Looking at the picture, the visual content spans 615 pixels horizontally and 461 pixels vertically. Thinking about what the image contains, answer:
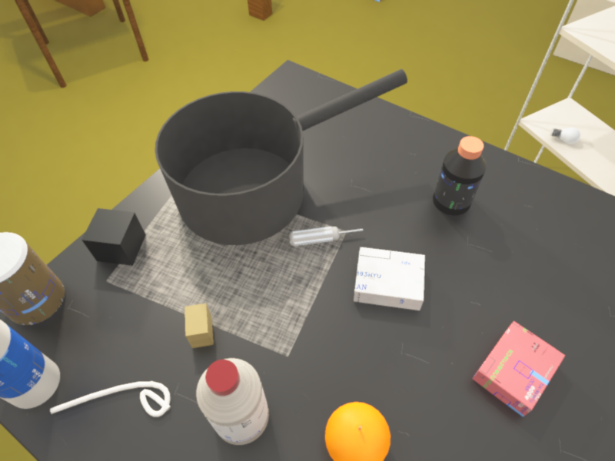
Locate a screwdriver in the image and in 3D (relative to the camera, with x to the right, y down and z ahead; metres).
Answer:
(316, 235), at (0.012, 0.007, 0.670)

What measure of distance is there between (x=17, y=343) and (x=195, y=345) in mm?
190

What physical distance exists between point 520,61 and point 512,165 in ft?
5.54

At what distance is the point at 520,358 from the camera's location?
1.813 ft

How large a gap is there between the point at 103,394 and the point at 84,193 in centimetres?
137.7

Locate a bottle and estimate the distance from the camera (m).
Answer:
(460, 177), 0.646 m

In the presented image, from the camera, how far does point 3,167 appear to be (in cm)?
184.8

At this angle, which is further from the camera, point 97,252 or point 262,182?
point 262,182

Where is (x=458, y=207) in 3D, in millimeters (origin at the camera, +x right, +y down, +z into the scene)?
(219, -34, 694)

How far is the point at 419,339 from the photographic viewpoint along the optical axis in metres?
0.60

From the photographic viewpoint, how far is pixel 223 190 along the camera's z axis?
2.430 ft

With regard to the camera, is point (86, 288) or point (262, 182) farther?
point (262, 182)

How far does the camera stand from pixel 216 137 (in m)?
0.76

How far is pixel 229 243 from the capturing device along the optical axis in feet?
2.24

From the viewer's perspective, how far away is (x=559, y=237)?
68.4 centimetres

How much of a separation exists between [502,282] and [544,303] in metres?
0.06

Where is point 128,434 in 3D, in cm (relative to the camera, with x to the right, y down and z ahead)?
(-20.1, 23.0, 53.9)

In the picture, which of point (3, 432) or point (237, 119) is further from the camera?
point (3, 432)

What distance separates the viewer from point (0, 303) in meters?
0.57
